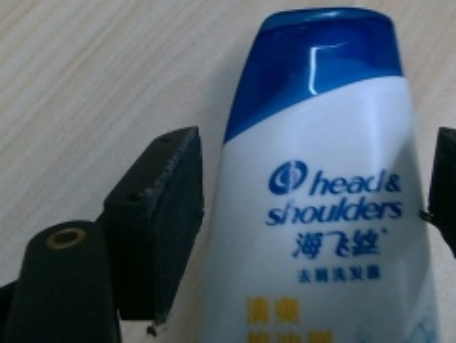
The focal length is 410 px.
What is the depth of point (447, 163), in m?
0.091
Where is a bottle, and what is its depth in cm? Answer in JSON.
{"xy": [318, 290], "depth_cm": 9.3}
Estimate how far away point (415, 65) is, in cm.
14.8
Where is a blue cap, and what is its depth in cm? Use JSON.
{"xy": [322, 48], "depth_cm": 10.9}
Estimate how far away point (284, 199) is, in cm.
9.8
